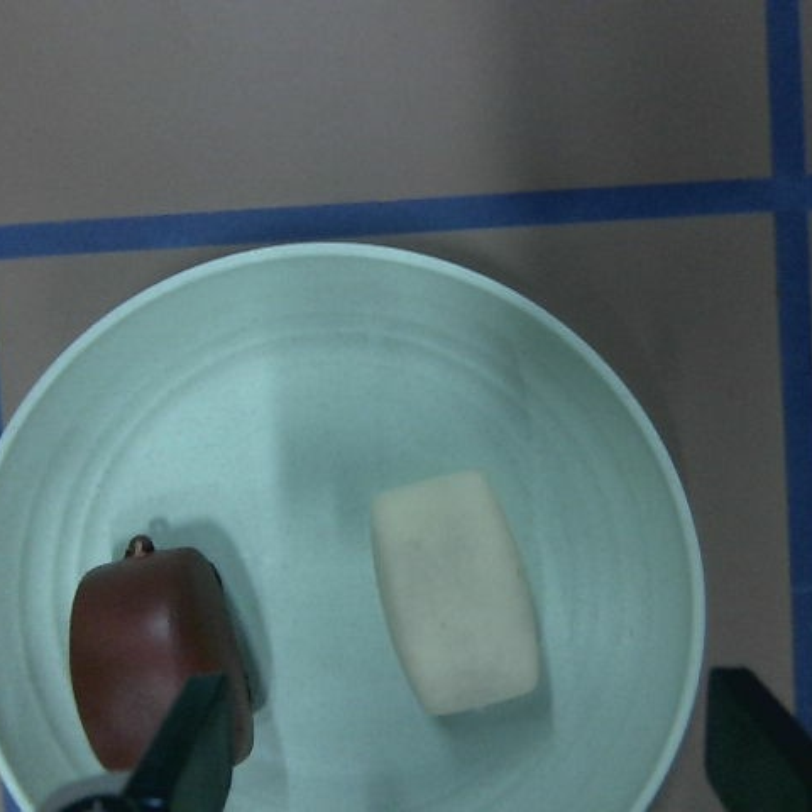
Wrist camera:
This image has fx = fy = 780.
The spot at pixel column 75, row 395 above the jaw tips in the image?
Yes
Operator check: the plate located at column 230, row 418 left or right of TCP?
Left
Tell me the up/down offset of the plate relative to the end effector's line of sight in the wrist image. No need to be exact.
5 centimeters up
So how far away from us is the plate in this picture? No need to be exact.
About 23 centimeters
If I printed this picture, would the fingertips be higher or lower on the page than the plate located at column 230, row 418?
Lower
